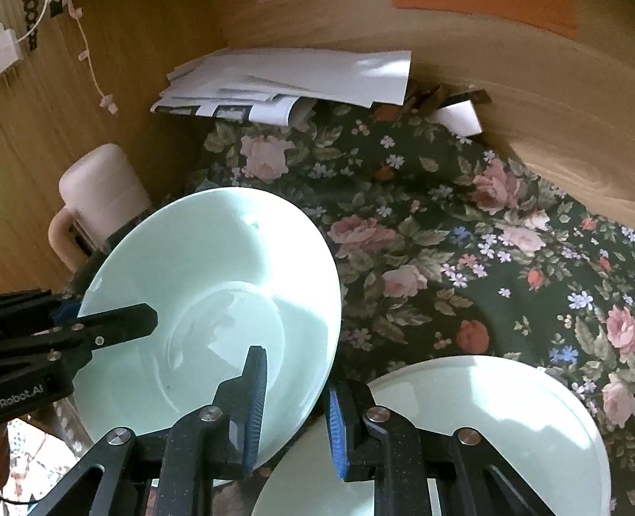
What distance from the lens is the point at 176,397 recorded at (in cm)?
13.8

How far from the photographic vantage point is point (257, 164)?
0.30m

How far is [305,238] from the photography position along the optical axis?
0.466 ft

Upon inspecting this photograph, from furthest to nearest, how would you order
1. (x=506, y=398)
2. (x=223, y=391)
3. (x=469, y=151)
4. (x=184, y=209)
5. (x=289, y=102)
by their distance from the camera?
1. (x=469, y=151)
2. (x=289, y=102)
3. (x=184, y=209)
4. (x=506, y=398)
5. (x=223, y=391)

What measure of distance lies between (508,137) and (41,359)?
1.412 feet

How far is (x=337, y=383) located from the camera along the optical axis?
9.4 cm

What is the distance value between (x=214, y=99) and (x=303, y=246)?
20.9cm

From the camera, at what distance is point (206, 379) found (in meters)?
0.14

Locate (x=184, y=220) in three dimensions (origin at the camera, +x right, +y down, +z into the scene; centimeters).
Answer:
(-8.0, -2.4, 17.0)

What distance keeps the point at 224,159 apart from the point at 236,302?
20.5 centimetres

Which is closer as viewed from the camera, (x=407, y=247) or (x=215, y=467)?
(x=215, y=467)

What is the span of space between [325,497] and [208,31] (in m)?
0.53

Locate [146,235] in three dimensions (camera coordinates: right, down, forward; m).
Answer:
(-0.104, -0.016, 0.163)

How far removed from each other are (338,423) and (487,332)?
0.16 meters

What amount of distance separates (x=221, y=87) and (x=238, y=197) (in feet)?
0.54

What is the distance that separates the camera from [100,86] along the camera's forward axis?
236mm

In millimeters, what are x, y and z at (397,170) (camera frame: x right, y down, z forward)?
(75, -82, 266)

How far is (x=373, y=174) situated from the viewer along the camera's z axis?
27.9cm

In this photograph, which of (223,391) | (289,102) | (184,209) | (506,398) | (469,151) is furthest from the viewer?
(469,151)

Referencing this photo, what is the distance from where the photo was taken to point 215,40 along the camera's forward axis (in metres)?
0.35

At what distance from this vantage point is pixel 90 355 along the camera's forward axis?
0.352 feet

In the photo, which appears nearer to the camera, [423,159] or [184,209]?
[184,209]

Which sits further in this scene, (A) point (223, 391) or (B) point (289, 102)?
(B) point (289, 102)
